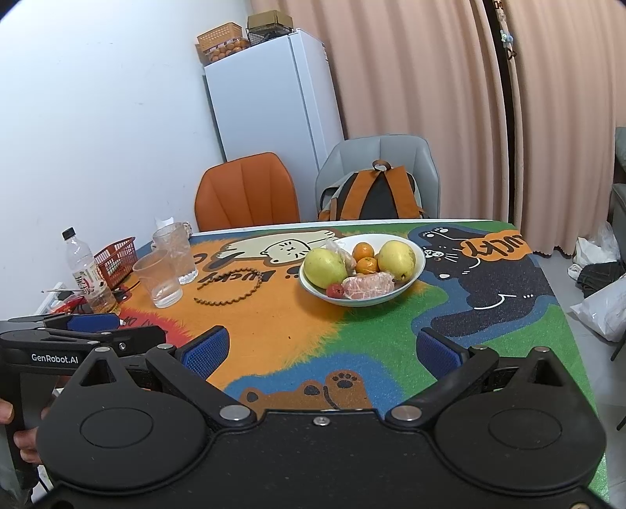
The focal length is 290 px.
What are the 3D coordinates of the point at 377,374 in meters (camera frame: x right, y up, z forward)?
(0.066, -0.137, 0.319)

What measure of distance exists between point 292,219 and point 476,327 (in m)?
1.06

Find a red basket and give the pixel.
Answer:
[116,259]

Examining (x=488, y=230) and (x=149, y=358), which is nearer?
(x=149, y=358)

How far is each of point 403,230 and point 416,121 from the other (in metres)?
1.15

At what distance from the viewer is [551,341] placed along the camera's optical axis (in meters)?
0.28

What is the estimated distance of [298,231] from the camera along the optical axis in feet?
2.46

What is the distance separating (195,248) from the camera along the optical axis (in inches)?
31.64

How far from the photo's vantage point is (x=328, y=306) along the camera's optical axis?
0.45 metres

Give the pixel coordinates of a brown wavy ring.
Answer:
(231, 290)

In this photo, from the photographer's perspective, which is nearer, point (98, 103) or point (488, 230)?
point (488, 230)

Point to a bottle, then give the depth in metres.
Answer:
[86,274], 0.466 metres

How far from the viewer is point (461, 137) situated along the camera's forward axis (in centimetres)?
142.5

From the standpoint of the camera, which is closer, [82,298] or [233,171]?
[82,298]

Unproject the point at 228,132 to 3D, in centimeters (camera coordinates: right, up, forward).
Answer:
(-47.1, 63.7, 133.2)

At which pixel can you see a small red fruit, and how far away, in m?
(335, 290), 0.428 m

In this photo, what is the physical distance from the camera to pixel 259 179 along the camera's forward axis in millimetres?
1302

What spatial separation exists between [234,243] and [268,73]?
2.919ft

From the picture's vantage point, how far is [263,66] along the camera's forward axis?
111.9 centimetres

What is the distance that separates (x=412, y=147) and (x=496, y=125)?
823 millimetres

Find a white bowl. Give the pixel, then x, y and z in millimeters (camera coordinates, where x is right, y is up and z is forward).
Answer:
(419,257), at (157, 2, 450)

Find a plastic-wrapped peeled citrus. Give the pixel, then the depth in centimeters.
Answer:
(366, 285), 42.6 centimeters

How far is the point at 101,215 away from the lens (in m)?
0.80
